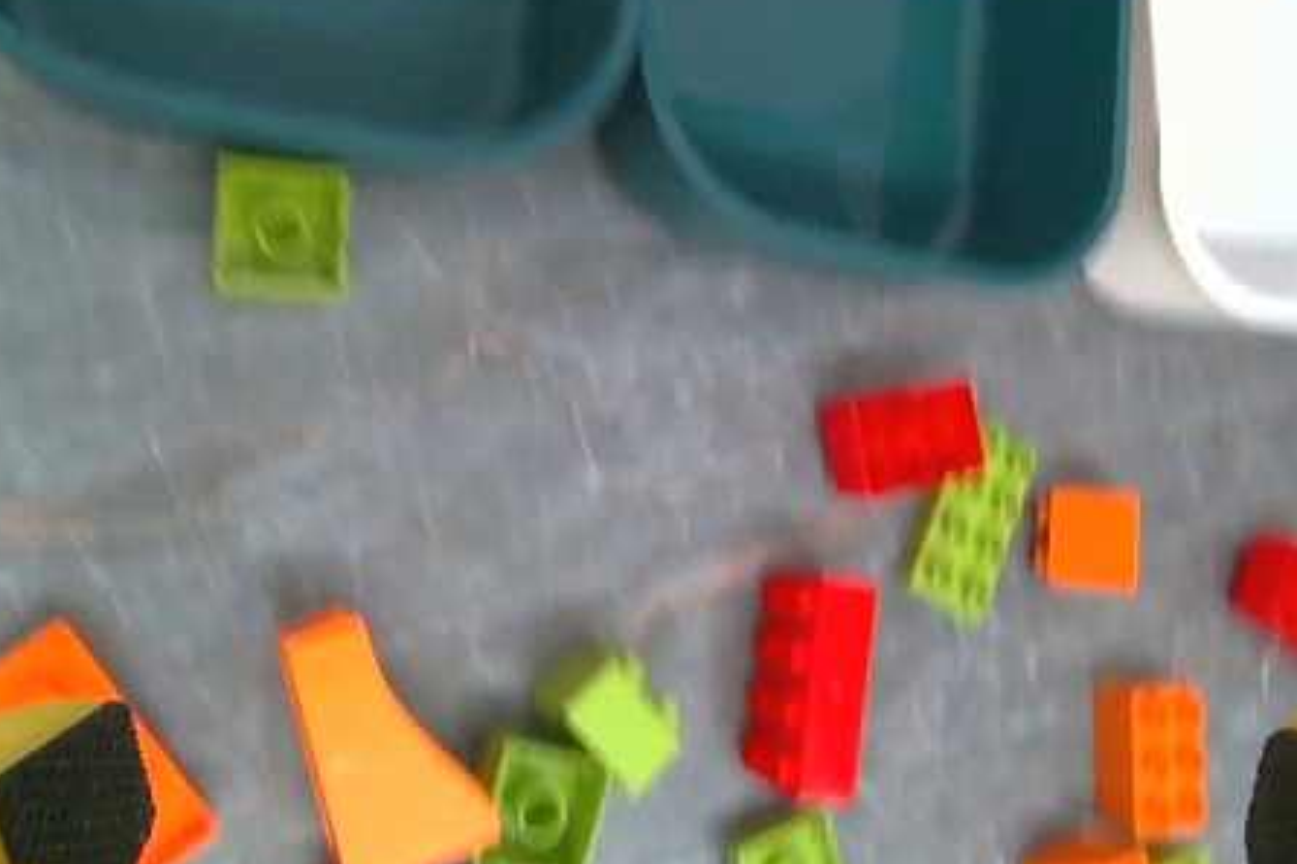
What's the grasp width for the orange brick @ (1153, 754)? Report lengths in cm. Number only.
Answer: 3.7
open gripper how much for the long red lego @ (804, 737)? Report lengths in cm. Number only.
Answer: 3.5
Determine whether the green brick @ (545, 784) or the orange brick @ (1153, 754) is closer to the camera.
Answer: green brick
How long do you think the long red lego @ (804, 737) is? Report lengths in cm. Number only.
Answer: 6.3
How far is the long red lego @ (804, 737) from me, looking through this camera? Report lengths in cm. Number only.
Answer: 32.6
